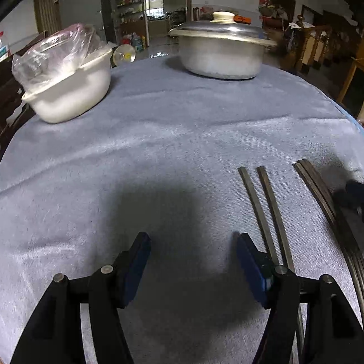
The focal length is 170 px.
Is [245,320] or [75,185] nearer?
[245,320]

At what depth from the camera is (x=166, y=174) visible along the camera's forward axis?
164 mm

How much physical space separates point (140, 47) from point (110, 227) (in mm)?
4038

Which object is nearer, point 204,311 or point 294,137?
point 204,311

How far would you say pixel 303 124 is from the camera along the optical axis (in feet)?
0.700

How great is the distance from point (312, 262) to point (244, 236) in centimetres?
8.0

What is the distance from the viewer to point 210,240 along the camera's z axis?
0.127 meters

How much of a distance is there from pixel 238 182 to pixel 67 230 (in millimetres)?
171

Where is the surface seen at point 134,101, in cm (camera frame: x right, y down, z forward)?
(-7.7, -13.2, 25.2)

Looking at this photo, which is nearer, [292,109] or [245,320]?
[245,320]

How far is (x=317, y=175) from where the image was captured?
154 millimetres

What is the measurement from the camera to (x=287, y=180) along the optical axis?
6.09 inches

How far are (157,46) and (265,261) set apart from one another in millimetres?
4299

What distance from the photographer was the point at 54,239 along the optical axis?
0.418 feet

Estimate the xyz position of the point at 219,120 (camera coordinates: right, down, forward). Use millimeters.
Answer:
(48, -81, 211)

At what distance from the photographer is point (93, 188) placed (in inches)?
6.23

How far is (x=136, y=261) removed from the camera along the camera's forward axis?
0.087 metres
